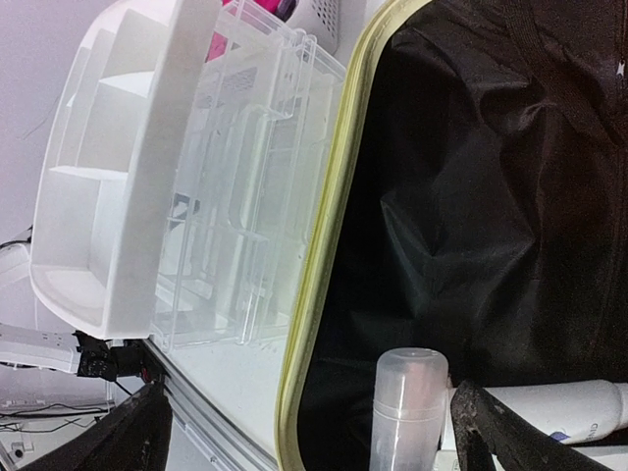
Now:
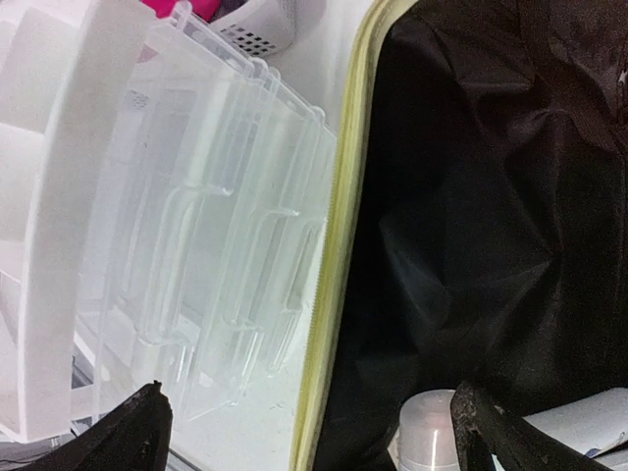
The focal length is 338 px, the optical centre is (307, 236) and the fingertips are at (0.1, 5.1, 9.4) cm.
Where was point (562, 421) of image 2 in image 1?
[538, 399]
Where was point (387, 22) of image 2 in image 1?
[383, 36]
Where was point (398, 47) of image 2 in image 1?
[397, 55]
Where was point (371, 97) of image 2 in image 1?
[367, 98]
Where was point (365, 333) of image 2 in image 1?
[360, 288]
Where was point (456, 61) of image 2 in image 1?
[455, 64]
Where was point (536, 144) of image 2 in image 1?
[528, 135]
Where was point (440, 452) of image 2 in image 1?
[408, 399]
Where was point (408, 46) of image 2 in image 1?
[407, 54]
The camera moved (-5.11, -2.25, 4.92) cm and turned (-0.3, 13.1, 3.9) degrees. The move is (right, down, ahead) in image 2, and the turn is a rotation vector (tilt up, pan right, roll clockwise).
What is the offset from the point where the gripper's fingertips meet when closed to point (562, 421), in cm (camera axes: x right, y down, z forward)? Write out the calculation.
Match in image 1: (538, 399)
Lens distortion: too large to triangulate
Depth: about 14.8 cm
Right of the camera: about 16.1 cm
Down from the camera: about 11.7 cm
From the fingertips = (right, down, depth) - fingertips = (16.1, 11.7, 14.8) - (0.1, 5.1, 9.4) = (16.0, 6.6, 5.4) cm
Would closing now pinch that exact spot? no
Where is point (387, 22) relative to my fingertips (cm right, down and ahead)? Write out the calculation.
Match in image 1: (383, 36)
Lens distortion: large, but it has little effect on this depth
Corrected for the turn = (383, 36) rotated by (0.3, -13.1, -3.9) degrees = (291, 36)
Shift in x = 291 - 387 = -96 px
Pixels from centre = 291 - 307 = -16 px
Depth = (focal length * move right - pixels from centre * move ahead) / shift = (338 * (-5.11) - (-16) * 4.92) / (-96) = (-1727.18 - (-78.72)) / (-96) = -1648.46 / (-96) = 17.2 cm
Right of the camera: about 4.8 cm
Down from the camera: about -13.0 cm
From the fingertips = (right, down, depth) - fingertips = (4.8, -13.0, 17.2) - (0.1, 5.1, 9.4) = (4.7, -18.1, 7.8) cm
Would closing now pinch that exact spot? no
